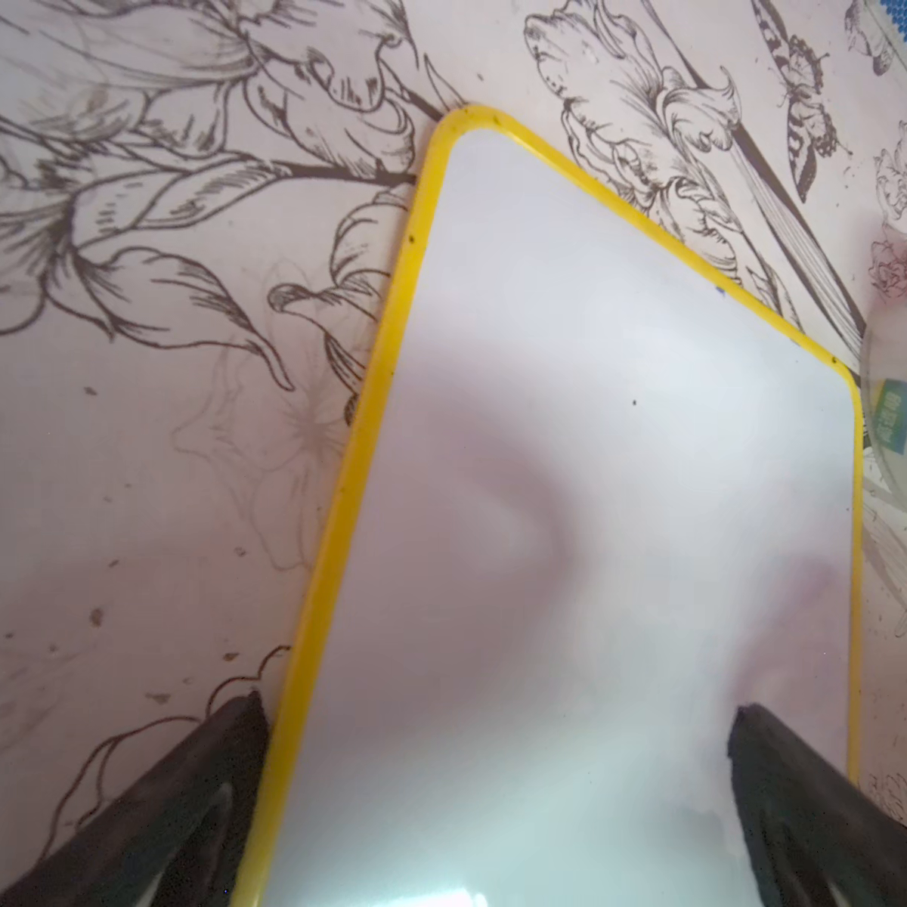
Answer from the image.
1. By how much should the gripper move forward to bring its tips level with the whiteboard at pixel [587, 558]? In cm, please. Answer in JSON.
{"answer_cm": 4.5}
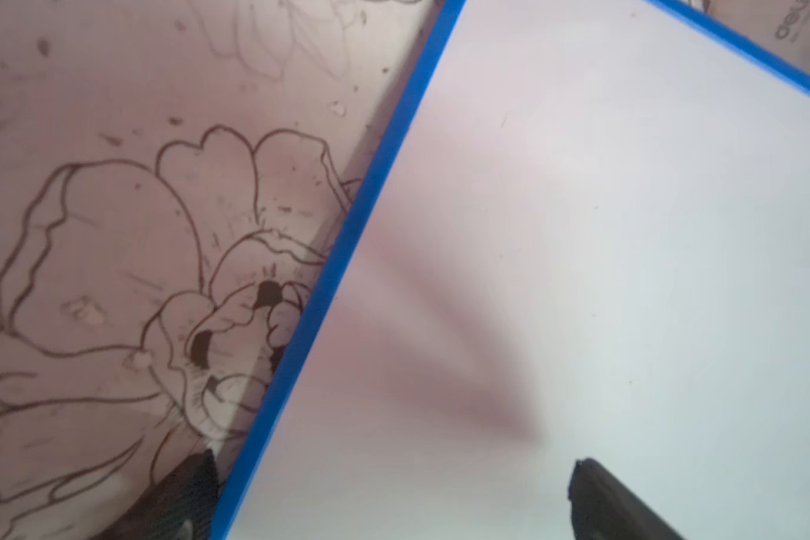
2. By how much should the gripper move forward to bring its tips level with the blue-framed whiteboard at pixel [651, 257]? In cm, please. Answer in JSON.
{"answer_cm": 4.2}
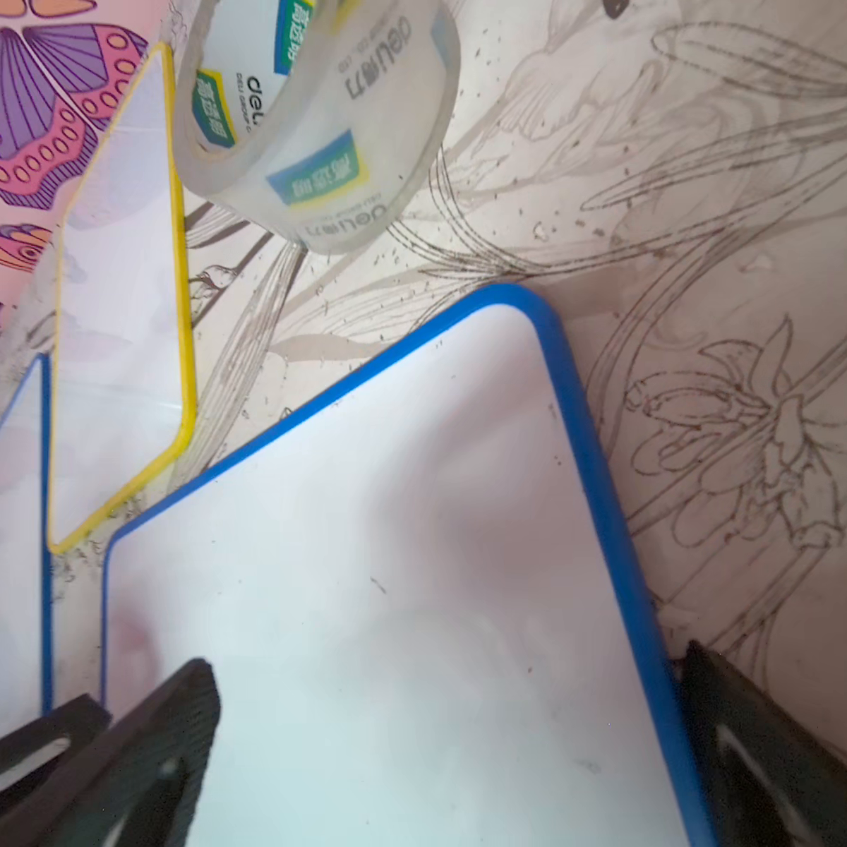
3. By how much should the gripper move forward to bring its tips level with the tape roll? In cm, please. Answer in JSON.
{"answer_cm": 9.6}
